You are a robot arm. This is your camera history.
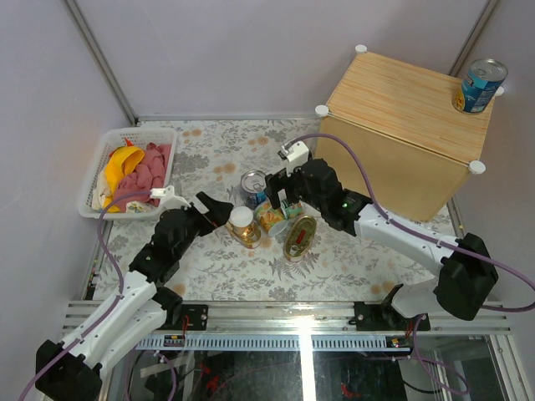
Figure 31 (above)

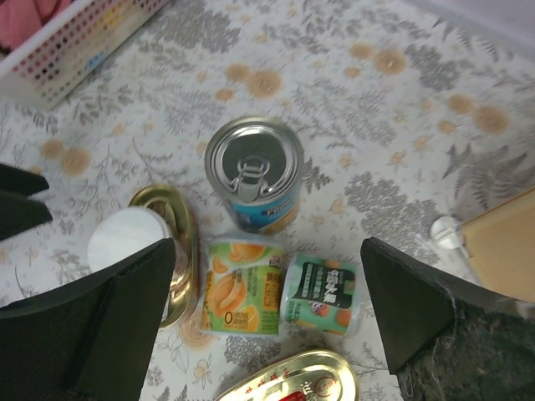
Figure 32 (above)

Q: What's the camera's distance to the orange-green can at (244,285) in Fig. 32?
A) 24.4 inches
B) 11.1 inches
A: B
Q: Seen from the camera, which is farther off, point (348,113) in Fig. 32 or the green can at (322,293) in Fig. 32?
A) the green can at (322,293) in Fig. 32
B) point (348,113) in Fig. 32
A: B
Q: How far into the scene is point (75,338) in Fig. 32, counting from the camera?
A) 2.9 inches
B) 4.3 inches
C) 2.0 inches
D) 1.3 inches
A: A
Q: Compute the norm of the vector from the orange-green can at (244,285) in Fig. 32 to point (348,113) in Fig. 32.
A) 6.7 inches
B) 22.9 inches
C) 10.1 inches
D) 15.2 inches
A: C
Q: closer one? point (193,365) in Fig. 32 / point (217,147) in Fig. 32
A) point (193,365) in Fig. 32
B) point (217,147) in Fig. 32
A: B
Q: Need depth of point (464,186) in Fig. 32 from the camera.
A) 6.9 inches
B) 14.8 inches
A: B
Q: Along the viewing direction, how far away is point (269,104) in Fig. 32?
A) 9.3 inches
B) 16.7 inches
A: B
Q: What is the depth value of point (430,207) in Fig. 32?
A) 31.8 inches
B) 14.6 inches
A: B
